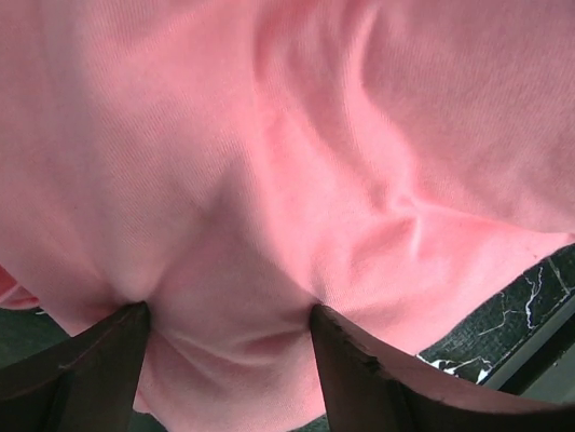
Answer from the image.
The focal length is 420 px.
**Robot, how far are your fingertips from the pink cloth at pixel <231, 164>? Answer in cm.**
6.3 centimetres

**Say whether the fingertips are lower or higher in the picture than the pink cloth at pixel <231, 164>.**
lower

